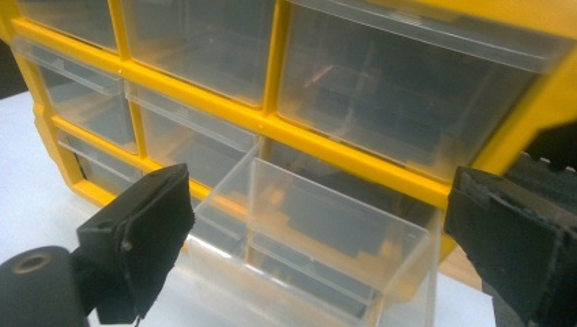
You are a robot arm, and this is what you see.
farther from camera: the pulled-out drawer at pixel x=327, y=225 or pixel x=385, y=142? The pulled-out drawer at pixel x=327, y=225.
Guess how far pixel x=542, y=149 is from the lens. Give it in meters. Approx. 1.703 m.
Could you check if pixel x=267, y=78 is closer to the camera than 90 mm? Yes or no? No.
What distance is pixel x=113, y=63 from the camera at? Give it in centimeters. Approx. 22.1 cm.
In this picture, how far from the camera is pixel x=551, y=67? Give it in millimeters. Approx. 117 mm.
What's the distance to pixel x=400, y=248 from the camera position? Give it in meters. Approx. 0.179 m.
